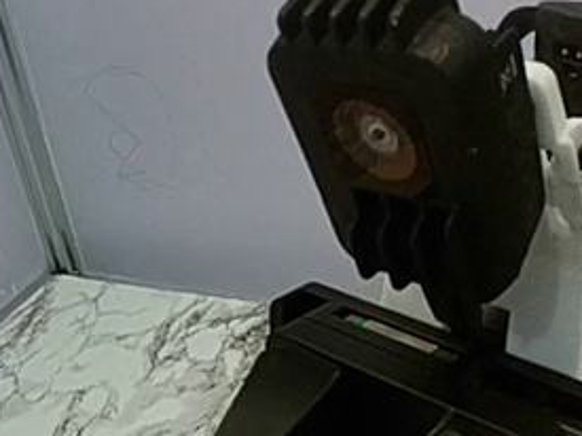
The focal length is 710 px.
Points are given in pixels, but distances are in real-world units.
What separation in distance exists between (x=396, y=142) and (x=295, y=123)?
19 millimetres

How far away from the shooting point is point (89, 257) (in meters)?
0.909

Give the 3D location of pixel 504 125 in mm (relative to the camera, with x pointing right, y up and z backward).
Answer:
(31, 13, -101)

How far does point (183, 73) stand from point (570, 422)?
64.3 cm

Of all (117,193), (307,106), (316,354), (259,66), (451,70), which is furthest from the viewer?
(117,193)

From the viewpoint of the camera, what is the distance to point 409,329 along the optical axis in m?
0.159

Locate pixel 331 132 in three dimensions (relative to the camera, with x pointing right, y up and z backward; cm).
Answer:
(0.6, 1.4, -11.3)

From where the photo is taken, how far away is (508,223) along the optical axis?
11.0 centimetres

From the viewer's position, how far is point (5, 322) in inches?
30.33

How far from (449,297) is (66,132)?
2.498ft

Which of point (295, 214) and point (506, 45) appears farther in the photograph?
point (295, 214)

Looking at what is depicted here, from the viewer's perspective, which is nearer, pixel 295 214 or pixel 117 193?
pixel 295 214

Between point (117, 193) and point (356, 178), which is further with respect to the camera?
point (117, 193)

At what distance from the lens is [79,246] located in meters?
0.908

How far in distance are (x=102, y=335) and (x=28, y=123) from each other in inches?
11.25

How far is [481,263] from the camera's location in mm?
112

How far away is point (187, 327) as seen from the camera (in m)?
0.723

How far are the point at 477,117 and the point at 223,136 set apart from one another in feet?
2.145

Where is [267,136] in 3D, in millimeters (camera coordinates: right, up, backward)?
(-23, 82, -719)

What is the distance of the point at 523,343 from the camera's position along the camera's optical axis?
144mm

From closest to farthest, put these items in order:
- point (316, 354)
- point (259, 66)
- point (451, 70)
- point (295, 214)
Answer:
point (451, 70)
point (316, 354)
point (259, 66)
point (295, 214)

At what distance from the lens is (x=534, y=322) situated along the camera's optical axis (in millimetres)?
139
